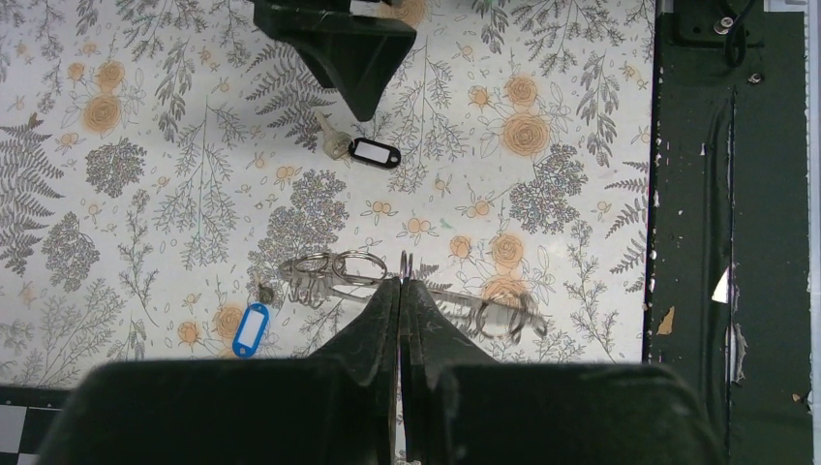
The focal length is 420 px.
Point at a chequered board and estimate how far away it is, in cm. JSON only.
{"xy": [29, 406], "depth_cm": 34.6}
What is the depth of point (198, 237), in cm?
38.0
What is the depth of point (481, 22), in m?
0.392
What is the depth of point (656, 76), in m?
0.370
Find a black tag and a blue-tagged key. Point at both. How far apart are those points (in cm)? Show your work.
Black tag: at (372, 152), depth ≈ 37.7 cm
Blue-tagged key: at (255, 319), depth ≈ 36.0 cm
Difference across the image ≈ 17.8 cm
Depth difference = 37.7 - 36.0 = 1.7 cm
Distance = sqrt(difference across the image^2 + depth difference^2) = sqrt(17.8^2 + 1.7^2) = 17.9 cm
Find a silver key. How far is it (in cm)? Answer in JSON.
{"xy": [337, 140], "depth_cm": 38.4}
